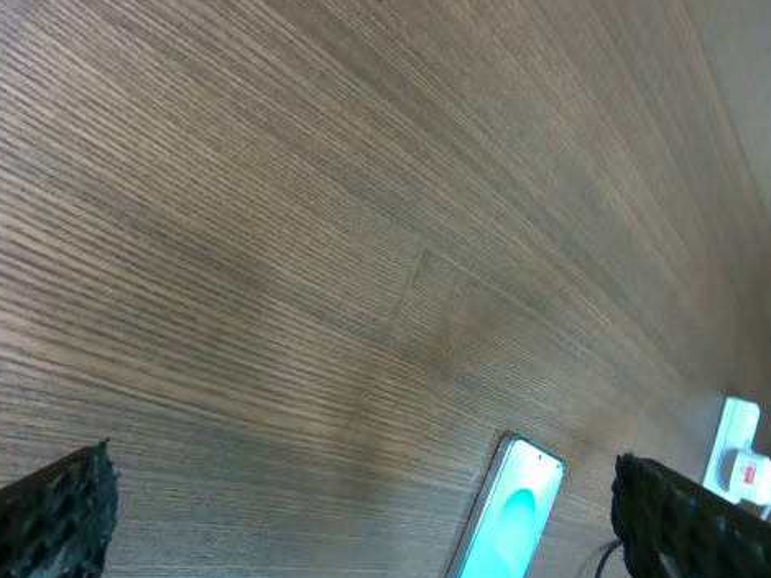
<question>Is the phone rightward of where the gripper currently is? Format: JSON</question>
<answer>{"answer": true}</answer>
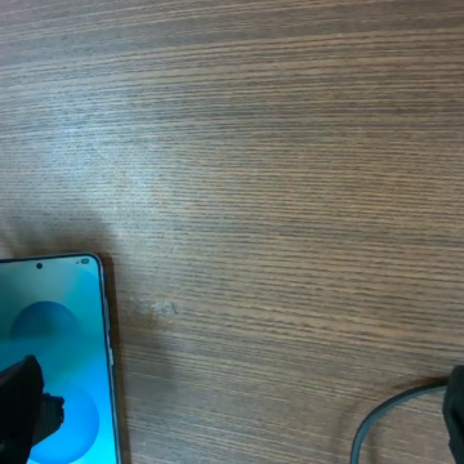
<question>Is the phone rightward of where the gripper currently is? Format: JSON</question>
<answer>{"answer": false}</answer>
